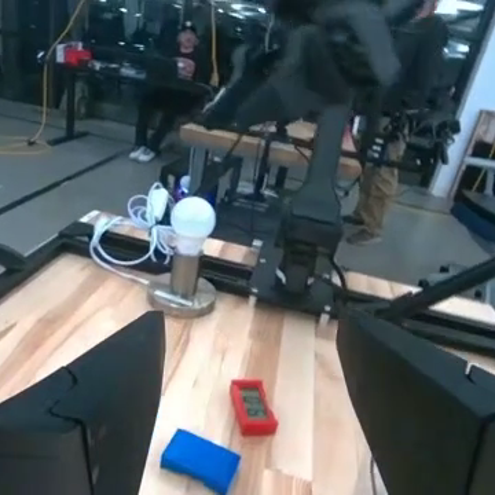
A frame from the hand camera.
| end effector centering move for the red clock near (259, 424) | Right 1 inch; down 10 inches |
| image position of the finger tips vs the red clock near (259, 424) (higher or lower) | Higher |
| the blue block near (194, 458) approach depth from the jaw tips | 8 inches |
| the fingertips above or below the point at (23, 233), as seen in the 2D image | Below |
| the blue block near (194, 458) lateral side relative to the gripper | Left |
